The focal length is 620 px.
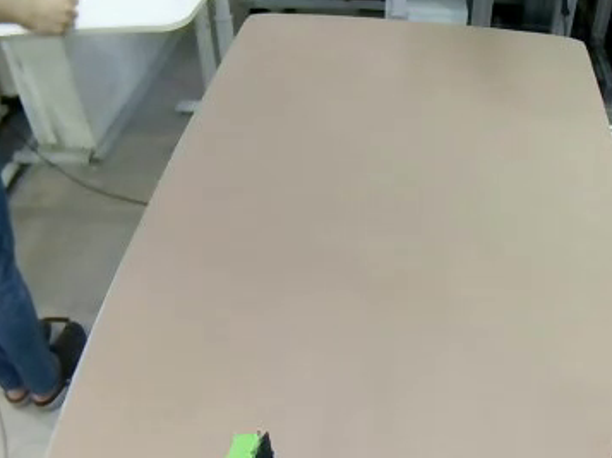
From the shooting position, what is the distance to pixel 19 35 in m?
1.220

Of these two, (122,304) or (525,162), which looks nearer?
(122,304)

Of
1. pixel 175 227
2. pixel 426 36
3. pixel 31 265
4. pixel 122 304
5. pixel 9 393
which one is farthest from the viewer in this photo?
pixel 31 265

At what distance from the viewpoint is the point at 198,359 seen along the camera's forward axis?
60.8 centimetres

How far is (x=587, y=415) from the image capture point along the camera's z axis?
20.65 inches

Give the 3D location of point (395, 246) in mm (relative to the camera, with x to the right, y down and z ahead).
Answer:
(99, 19, 691)

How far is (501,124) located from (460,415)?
0.455m

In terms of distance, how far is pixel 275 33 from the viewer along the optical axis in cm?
104.7

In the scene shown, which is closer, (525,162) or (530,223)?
(530,223)

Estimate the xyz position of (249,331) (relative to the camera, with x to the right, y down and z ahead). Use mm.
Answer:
(-59, 104, 625)

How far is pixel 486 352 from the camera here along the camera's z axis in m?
0.584

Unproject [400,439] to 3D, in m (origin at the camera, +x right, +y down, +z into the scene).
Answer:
(0.081, 0.189, 0.530)

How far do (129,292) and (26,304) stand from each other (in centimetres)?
85.0

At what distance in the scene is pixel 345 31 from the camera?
3.407 feet

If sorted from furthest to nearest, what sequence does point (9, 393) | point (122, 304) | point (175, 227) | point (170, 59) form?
point (170, 59)
point (9, 393)
point (175, 227)
point (122, 304)

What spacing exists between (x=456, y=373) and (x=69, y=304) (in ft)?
5.192

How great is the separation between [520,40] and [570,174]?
0.355 metres

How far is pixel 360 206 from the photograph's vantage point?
2.421 feet

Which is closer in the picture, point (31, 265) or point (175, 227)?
point (175, 227)

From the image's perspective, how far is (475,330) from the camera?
1.982 feet

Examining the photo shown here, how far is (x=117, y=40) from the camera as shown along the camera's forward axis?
2.364m

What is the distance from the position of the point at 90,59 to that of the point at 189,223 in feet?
5.644

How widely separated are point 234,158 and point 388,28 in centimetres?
41.3
